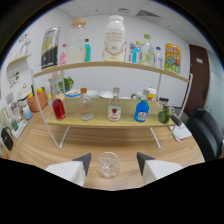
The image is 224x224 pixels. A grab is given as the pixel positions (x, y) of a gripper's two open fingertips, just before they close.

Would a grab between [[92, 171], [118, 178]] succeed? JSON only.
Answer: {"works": false, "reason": "slips"}

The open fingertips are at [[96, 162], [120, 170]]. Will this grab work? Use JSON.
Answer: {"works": true}

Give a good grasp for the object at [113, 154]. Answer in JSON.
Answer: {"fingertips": [[95, 165], [121, 165]]}

